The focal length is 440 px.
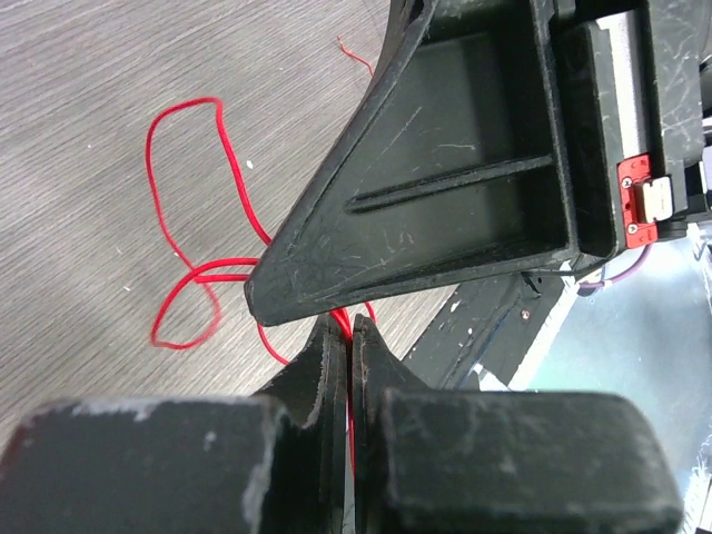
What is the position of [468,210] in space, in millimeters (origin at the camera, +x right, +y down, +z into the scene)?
(28, -15, 110)

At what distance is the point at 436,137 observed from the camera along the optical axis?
0.343 ft

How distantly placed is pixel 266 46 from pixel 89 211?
0.568 ft

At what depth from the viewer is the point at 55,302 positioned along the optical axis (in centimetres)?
23.3

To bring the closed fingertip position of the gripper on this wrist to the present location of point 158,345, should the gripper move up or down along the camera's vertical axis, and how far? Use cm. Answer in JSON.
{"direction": "down", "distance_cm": 2.7}

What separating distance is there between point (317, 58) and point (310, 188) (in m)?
0.281

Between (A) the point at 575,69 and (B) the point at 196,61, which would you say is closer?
(A) the point at 575,69

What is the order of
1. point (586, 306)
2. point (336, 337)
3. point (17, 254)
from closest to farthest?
point (336, 337) < point (17, 254) < point (586, 306)

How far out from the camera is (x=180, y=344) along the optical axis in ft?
0.867

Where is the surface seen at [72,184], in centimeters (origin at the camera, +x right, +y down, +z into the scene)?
(-16.0, -4.8, 24.3)

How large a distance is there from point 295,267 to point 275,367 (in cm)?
20.3

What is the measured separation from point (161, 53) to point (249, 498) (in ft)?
1.035

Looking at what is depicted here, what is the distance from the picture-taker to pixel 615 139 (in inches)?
3.48

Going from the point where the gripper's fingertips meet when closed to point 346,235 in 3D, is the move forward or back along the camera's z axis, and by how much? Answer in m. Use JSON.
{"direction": "back", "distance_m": 0.042}

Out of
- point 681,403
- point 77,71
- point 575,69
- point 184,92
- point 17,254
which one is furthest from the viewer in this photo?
point 681,403

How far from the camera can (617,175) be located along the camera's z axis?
9.0 centimetres

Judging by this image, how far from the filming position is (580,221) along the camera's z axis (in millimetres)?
101

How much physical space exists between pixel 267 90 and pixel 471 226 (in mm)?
255

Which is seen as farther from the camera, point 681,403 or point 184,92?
point 681,403

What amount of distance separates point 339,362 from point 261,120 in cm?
25.5

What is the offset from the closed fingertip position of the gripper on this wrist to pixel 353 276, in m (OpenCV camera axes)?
(0.002, -0.016, -0.040)

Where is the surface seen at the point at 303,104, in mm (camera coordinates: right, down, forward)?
(-41, -125, 330)

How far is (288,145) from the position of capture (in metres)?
0.319

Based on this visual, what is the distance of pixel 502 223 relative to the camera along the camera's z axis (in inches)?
4.39

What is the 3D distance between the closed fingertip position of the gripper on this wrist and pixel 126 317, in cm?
16.5

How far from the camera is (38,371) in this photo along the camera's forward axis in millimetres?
226
